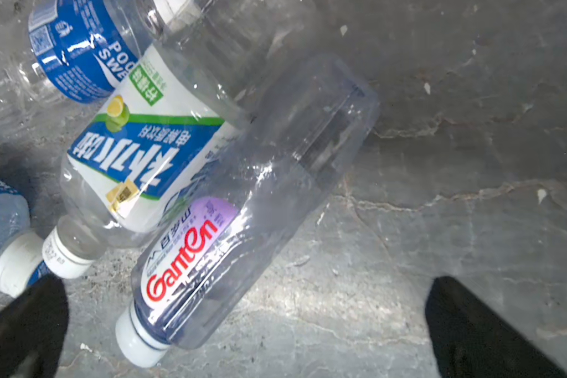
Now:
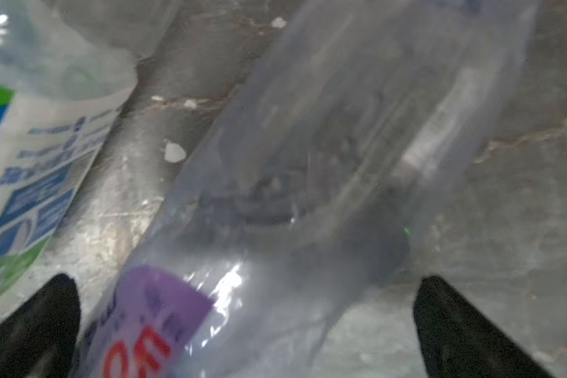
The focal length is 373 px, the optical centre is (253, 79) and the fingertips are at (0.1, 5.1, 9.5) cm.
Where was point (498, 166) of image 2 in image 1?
[440, 210]
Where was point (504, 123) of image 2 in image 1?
[445, 186]
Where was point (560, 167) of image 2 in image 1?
[475, 217]
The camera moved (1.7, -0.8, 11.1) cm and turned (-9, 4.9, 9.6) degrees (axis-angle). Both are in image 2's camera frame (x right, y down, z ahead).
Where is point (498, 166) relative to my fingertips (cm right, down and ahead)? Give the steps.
Match in image 1: (440, 210)
Lens distortion: small
Corrected for the turn = (440, 210) rotated by (9, -4.9, -9.6) degrees = (409, 116)
Shift in x = 409 − 498 = -89 px
Pixels from centre = 409 − 253 = 156 px
Depth = (focal length × move right − pixels from centre × move ahead) ÷ shift = (373 × 1.7 − 156 × 11.1) ÷ (-89) = (634.1 − 1731.6) ÷ (-89) = -1097.5 ÷ (-89) = 12.3 cm
Right of the camera ≈ 8.1 cm
Down from the camera ≈ 2.7 cm
From the fingertips = (right, down, depth) − fingertips = (8.1, 2.7, 12.3) − (0.1, 5.1, 9.5) = (8.0, -2.4, 2.8) cm
Between the fingers? no
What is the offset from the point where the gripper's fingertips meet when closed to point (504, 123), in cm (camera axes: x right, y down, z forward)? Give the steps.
Match in image 1: (445, 186)
Lens distortion: small
Corrected for the turn = (445, 186) rotated by (9, -4.9, -9.6) degrees = (411, 94)
Shift in x = 411 − 504 = -93 px
Pixels from centre = 411 − 253 = 158 px
Depth = (focal length × move right − pixels from centre × move ahead) ÷ shift = (373 × 1.7 − 158 × 11.1) ÷ (-93) = (634.1 − 1753.8) ÷ (-93) = -1119.7 ÷ (-93) = 12.0 cm
Right of the camera = (x − centre x) × depth ÷ focal length = (504 − 253) × 12.0 ÷ 373 = 8.1 cm
Down from the camera = (y − centre y) × depth ÷ focal length = (123 − 79) × 12.0 ÷ 373 = 1.4 cm
From the fingertips = (right, down, depth) − fingertips = (8.1, 1.4, 12.0) − (0.1, 5.1, 9.5) = (8.0, -3.7, 2.5) cm
Between the fingers? no
